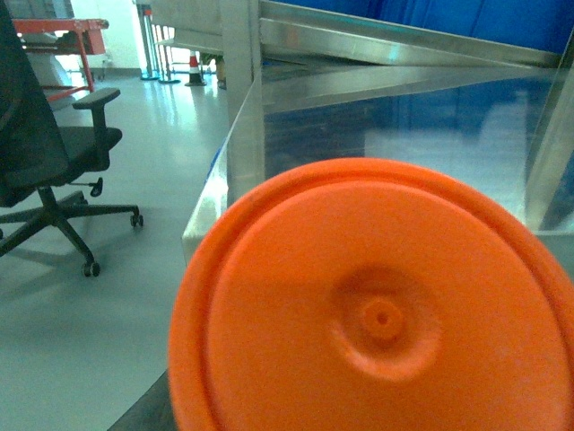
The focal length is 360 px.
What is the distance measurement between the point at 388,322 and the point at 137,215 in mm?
1755

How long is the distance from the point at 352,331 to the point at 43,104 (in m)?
1.389

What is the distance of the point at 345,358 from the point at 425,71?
2.176 ft

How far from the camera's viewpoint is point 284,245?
0.072 metres

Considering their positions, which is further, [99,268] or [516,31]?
[99,268]

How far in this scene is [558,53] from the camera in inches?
27.37

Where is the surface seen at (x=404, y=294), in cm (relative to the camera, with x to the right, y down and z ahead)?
(2.2, 1.4, 7.0)

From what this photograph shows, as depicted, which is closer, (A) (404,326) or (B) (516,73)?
(A) (404,326)

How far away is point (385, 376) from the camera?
2.57 inches

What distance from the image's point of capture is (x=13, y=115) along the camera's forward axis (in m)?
1.093

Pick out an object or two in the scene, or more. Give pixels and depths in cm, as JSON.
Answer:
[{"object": "office chair", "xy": [54, 153], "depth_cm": 119.3}, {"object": "orange disc", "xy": [377, 306], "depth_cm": 6.9}]

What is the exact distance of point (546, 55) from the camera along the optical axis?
68.7 cm

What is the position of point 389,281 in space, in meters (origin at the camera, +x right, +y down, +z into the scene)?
(0.019, 0.011, 0.071)

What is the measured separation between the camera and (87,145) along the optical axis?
136.5 cm

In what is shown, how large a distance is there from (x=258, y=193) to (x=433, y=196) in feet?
0.116

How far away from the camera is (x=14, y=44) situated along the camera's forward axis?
3.283ft

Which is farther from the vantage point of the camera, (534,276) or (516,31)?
(516,31)

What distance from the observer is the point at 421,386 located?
0.064m
